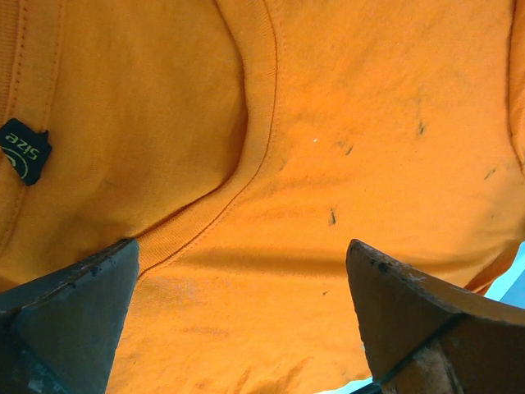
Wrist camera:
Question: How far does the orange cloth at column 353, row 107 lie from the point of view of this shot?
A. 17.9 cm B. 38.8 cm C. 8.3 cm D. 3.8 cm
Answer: A. 17.9 cm

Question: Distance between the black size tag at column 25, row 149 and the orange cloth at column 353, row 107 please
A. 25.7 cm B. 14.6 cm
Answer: B. 14.6 cm

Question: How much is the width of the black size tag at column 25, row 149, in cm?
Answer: 1.4 cm

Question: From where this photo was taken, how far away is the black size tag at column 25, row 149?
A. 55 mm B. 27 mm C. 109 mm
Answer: C. 109 mm

